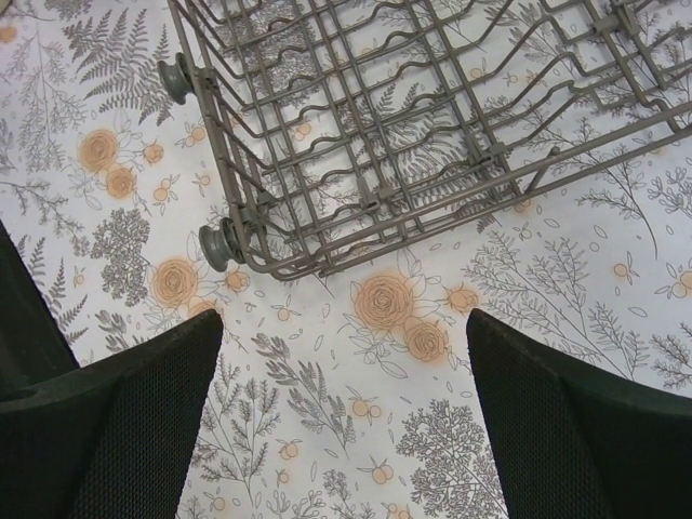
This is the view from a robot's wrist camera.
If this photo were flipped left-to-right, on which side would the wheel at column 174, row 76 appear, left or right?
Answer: right
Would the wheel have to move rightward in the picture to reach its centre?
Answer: yes
